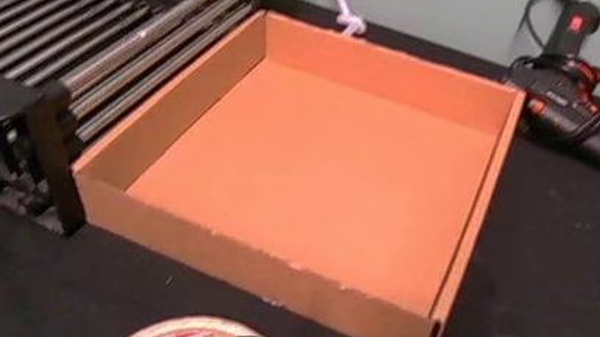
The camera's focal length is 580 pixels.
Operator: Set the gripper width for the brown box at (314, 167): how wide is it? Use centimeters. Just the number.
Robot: 20.0
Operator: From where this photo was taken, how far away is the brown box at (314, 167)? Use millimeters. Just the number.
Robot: 362
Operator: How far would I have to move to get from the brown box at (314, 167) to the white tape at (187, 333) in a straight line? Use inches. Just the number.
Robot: 5.4
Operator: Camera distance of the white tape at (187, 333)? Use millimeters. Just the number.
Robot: 264
